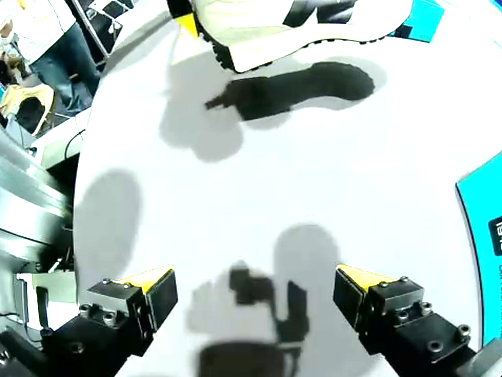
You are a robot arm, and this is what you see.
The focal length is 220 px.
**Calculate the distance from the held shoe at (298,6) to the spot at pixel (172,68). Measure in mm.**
301

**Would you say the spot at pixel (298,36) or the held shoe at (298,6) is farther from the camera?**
spot at pixel (298,36)

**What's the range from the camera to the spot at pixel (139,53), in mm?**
417

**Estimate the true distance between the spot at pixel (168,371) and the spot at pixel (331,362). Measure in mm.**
198

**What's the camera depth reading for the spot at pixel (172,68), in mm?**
377

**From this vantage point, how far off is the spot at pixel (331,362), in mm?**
188

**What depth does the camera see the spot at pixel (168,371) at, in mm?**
194

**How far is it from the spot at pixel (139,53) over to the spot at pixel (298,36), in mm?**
418

